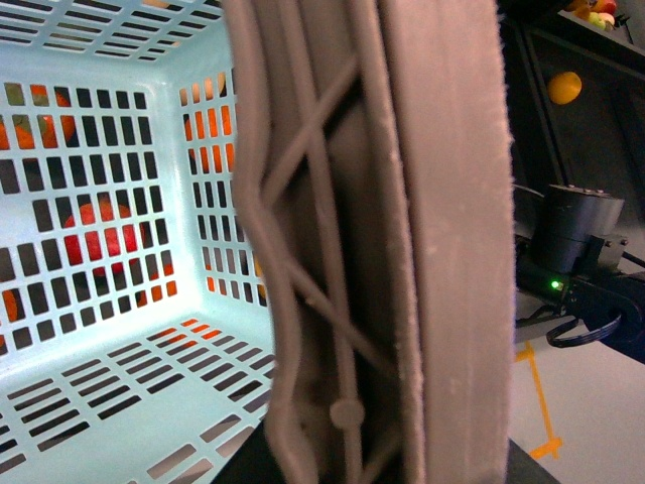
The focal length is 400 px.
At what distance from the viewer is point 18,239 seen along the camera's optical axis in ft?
0.84

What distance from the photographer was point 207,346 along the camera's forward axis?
295mm

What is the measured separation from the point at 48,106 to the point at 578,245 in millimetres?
415

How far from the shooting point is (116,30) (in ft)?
0.75

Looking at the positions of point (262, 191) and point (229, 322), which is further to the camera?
point (229, 322)

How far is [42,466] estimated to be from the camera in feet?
0.67

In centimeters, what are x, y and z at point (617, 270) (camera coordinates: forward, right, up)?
(35.1, 26.0, -2.1)

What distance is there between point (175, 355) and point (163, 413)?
5.7 cm

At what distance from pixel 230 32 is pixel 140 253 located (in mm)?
266

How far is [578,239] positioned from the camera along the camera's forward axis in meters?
0.34

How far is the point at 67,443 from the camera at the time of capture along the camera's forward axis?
215 mm

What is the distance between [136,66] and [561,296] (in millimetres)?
387

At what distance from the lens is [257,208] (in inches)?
2.78

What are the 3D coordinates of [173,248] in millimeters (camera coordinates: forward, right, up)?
(323, -119, -1)

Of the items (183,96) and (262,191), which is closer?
(262,191)

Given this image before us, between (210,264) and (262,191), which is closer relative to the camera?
(262,191)

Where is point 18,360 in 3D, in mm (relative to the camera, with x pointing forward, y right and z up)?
(264, -202, -75)

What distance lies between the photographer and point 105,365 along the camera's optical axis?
0.28m

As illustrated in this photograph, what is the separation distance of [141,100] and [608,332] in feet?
1.31

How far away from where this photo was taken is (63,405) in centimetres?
24.3

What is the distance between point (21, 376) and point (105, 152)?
16.0 centimetres
